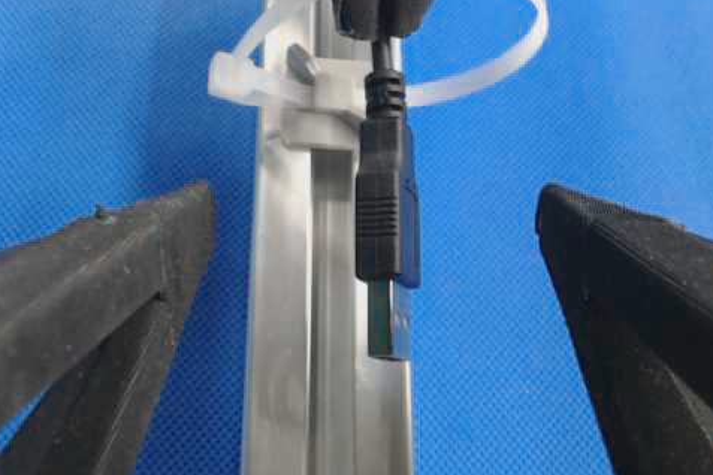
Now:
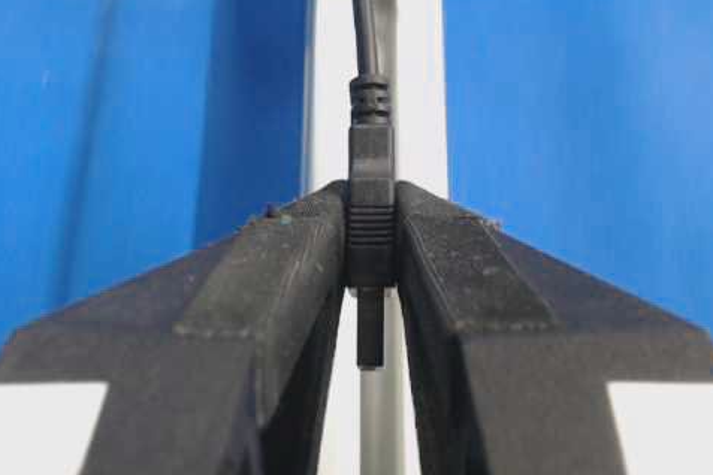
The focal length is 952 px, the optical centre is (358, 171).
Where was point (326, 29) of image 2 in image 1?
[268, 264]
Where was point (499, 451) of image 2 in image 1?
on the gripper
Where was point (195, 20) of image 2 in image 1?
hidden
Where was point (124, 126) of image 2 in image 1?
hidden
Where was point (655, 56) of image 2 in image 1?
hidden
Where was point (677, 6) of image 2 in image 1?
[689, 182]
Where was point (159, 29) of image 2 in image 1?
hidden
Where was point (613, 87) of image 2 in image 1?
hidden
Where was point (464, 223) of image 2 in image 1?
on the gripper
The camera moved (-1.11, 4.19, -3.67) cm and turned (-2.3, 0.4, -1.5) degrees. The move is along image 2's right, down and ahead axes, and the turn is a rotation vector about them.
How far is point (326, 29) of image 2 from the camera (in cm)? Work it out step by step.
Match in image 1: (268, 264)
Lens distortion: small
With the camera's turn undone = (268, 264) rotated by (2.3, -0.4, 1.5) degrees = (260, 223)
Disparity in y = 223 - 29 = 194 px
Pixels from centre = 223 - 171 = 52 px
Depth = (focal length · move down - pixels from centre · move ahead) / disparity = (952 · 4.19 - 52 · (-3.67)) / 194 = (3988.88 - (-190.84)) / 194 = 4179.72 / 194 = 21.5 cm
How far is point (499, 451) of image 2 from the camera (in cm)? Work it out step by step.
Match in image 1: it moves with the camera, so can't triangulate
Depth by eye ≈ 6.4 cm
